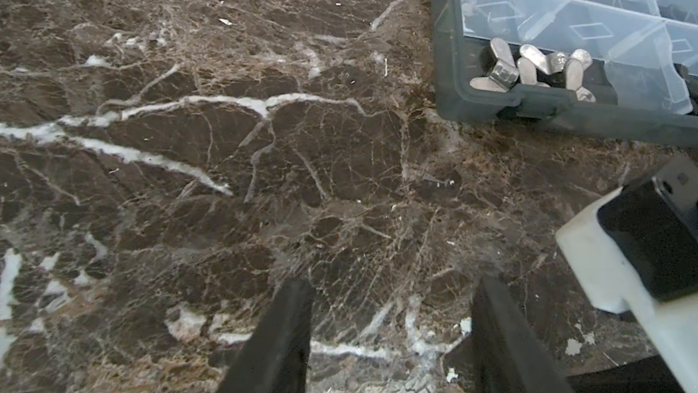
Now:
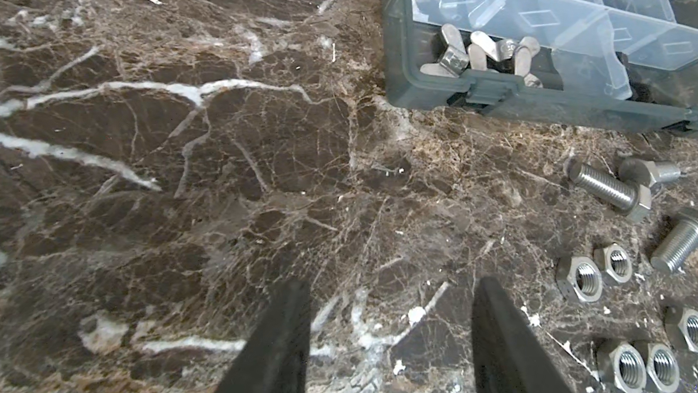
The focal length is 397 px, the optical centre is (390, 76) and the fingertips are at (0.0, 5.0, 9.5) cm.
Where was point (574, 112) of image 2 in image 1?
[629, 126]
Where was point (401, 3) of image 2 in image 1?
[452, 19]
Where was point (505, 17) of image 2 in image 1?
[555, 30]
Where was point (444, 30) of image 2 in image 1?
[493, 44]
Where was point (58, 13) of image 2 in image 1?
[146, 35]
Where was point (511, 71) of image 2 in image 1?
[562, 84]
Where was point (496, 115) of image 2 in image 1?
[547, 129]
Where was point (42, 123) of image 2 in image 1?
[134, 132]
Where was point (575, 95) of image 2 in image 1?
[630, 109]
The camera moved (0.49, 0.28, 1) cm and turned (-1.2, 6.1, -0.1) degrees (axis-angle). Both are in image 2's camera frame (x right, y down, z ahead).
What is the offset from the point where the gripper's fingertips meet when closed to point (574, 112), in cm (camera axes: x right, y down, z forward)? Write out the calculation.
Match in image 1: (629, 126)
Lens distortion: small
Without the rotation = (629, 126) rotated by (1.2, -6.1, 0.1) degrees = (574, 115)
Shift in y = 115 - 112 = 3 px, too small to triangulate
Estimated depth ≈ 25.6 cm
Right of the camera = (x - centre x) × depth / focal length = (574 - 390) × 25.6 / 397 = 11.9 cm
Down from the camera = (y - centre y) × depth / focal length = (112 - 76) × 25.6 / 397 = 2.3 cm
From the fingertips = (right, down, depth) - fingertips = (11.9, 2.3, 25.6) - (0.0, 5.0, 9.5) = (11.9, -2.7, 16.1) cm
Is that point where the fingertips would close? no
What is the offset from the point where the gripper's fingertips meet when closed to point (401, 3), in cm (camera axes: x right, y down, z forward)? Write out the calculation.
Match in image 1: (452, 19)
Lens distortion: small
Without the rotation = (452, 19) rotated by (1.2, -6.1, 0.1) degrees = (409, 11)
Shift in x = 409 - 401 = 8 px, too small to triangulate
Estimated depth ≈ 22.7 cm
Right of the camera ≈ 0.7 cm
Down from the camera ≈ -3.9 cm
From the fingertips = (right, down, depth) - fingertips = (0.7, -3.9, 22.7) - (0.0, 5.0, 9.5) = (0.7, -8.9, 13.2) cm
Is that point where the fingertips would close? no
